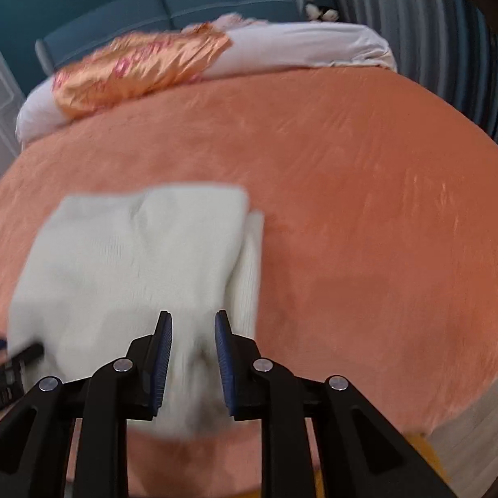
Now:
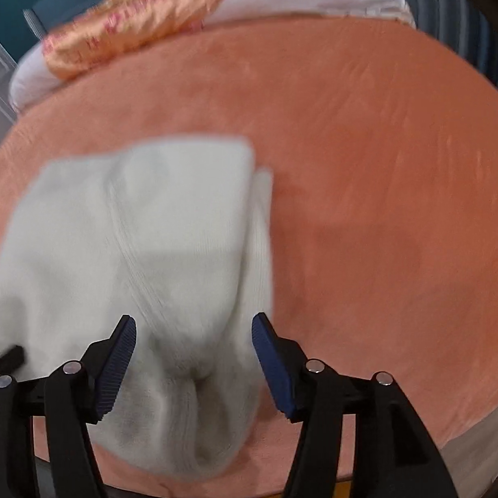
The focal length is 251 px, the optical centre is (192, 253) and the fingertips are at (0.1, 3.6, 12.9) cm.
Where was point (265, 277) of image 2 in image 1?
[256, 295]
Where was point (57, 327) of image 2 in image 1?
[78, 330]
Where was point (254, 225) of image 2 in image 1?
[248, 253]
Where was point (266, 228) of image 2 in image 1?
[258, 257]
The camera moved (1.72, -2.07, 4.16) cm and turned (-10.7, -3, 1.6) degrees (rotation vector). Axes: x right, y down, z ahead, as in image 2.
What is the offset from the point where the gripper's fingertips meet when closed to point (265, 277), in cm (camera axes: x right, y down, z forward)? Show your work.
Match in image 1: (256, 295)
Lens distortion: small
Corrected for the turn = (256, 295) rotated by (10.7, 3, -1.6) degrees = (270, 246)
Disparity in y = 246 - 277 = -31 px
Pixels from centre = 246 - 253 = -7 px
Depth = (focal length * move down - pixels from centre * move ahead) / disparity = (251 * (-2.07) - (-7) * 4.16) / (-31) = (-519.57 - (-29.12)) / (-31) = -490.45 / (-31) = 15.8 cm
Right of the camera ~ 4.8 cm
Down from the camera ~ 1.6 cm
From the fingertips = (right, down, depth) - fingertips = (4.8, 1.6, 15.8) - (0.1, 3.6, 12.9) = (4.7, -2.0, 2.9) cm
Between the fingers? no
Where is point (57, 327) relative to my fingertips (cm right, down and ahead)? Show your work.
Match in image 1: (78, 330)
Lens distortion: too large to triangulate
Depth ~ 15.2 cm
Right of the camera ~ -9.5 cm
Down from the camera ~ 5.2 cm
From the fingertips = (right, down, depth) - fingertips = (-9.5, 5.2, 15.2) - (0.1, 3.6, 12.9) = (-9.6, 1.6, 2.3) cm
Between the fingers? no
